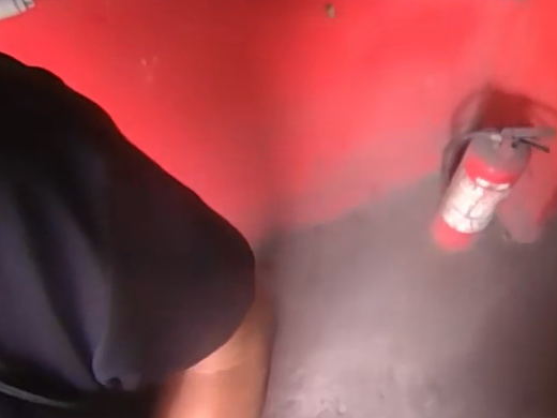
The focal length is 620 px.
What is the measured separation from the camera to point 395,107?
4.637ft

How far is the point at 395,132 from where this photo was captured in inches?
56.58

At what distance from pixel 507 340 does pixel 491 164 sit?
46.0cm

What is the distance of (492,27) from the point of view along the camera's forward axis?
126.6cm

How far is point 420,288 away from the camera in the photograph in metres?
1.54

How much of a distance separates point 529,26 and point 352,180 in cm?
52.7

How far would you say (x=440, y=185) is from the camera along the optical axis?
1.51m

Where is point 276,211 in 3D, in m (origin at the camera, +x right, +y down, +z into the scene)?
(-0.002, 0.007, 1.532)

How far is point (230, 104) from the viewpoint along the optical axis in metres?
1.40

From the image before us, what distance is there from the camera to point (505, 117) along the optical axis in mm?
1335

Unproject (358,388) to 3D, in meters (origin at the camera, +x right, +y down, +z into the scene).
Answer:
(0.198, 0.446, 1.507)

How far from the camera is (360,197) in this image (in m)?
1.52

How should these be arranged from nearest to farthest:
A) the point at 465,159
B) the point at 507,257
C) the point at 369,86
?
1. the point at 465,159
2. the point at 369,86
3. the point at 507,257

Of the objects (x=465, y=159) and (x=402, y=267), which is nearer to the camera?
(x=465, y=159)

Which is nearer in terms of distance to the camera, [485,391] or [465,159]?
[465,159]

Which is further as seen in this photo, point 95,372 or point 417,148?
point 417,148

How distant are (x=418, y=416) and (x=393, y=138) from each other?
0.67 m

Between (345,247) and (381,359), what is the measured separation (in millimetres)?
306

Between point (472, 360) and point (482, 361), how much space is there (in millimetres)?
23

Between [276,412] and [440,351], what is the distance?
42.4 cm

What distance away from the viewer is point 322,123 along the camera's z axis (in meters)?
1.45

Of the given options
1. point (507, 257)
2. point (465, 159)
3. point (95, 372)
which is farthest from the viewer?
point (507, 257)

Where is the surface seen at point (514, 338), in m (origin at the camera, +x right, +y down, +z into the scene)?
(0.566, 0.310, 1.416)
